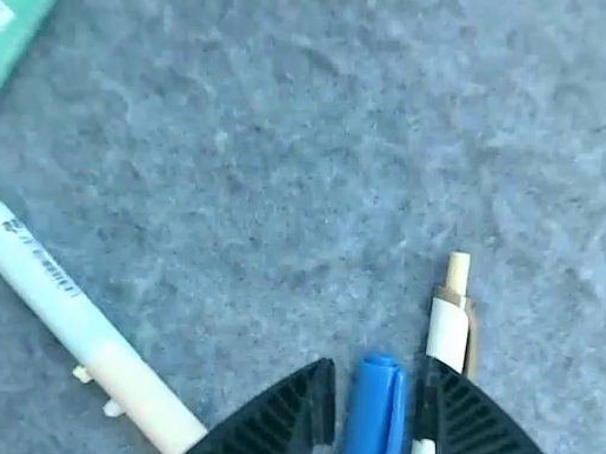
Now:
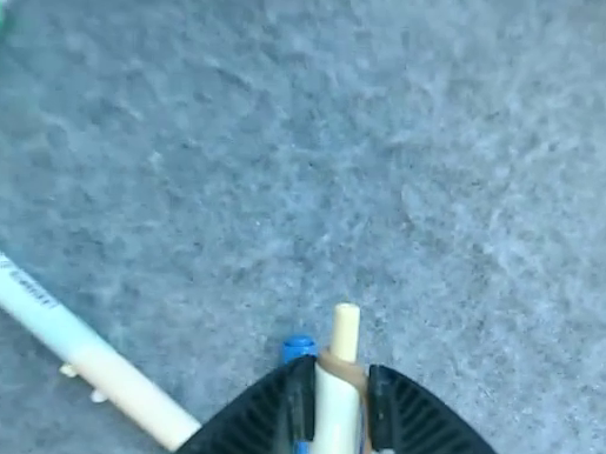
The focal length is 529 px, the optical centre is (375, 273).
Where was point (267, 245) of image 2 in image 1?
[335, 247]
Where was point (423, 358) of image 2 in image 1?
[499, 395]
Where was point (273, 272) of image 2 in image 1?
[337, 279]
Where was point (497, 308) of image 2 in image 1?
[588, 344]
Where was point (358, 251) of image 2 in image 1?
[437, 263]
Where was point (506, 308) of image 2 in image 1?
[599, 345]
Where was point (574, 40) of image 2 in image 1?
out of view
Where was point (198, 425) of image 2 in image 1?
hidden
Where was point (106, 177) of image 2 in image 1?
[161, 153]
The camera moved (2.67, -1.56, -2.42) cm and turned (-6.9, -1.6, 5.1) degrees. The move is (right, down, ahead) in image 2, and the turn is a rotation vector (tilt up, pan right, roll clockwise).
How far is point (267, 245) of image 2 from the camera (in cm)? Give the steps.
Match in image 1: (335, 247)
Lens distortion: small
Without the rotation = (335, 247) rotated by (6.9, 1.6, -5.1) degrees = (344, 186)
Shift in x = 344 − 267 = 77 px
Pixels from centre = 344 − 375 = -31 px
Depth = (focal length × move right − pixels from centre × move ahead) / shift = (529 × 2.67 − (-31) × (-2.42)) / 77 = (1412.43 − 75.02) / 77 = 1337.41 / 77 = 17.4 cm
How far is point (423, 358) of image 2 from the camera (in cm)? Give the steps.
Match in image 1: (499, 395)
Lens distortion: small
Without the rotation = (499, 395) rotated by (6.9, 1.6, -5.1) degrees = (520, 318)
Shift in x = 520 − 423 = 97 px
Pixels from centre = 520 − 375 = 145 px
Depth = (focal length × move right − pixels from centre × move ahead) / shift = (529 × 2.67 − 145 × (-2.42)) / 97 = (1412.43 − (-350.9)) / 97 = 1763.33 / 97 = 18.2 cm
